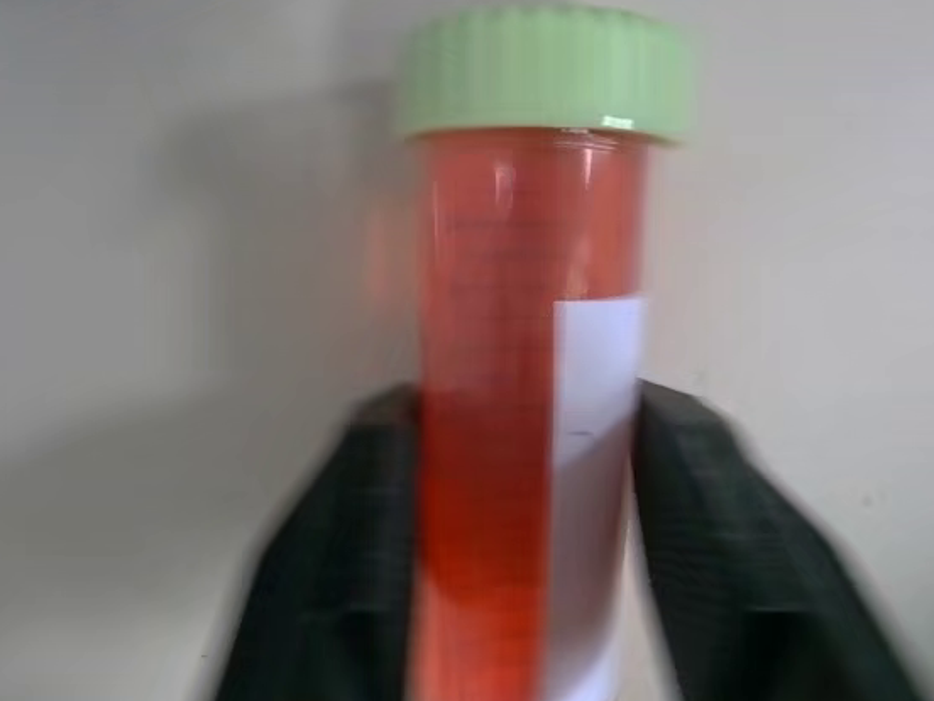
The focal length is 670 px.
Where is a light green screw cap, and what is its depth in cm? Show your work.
Pixel: (550, 65)
Edges: (543, 125), (545, 6)
Apparent size = sqrt((545 - 543)^2 + (125 - 6)^2) = 119 px
Real size ≈ 1.3 cm
Depth = focal length * real size / apparent size = 670 * 1.3 / 119 = 7.3 cm
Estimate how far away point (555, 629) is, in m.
0.092
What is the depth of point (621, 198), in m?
0.086
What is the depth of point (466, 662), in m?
0.096
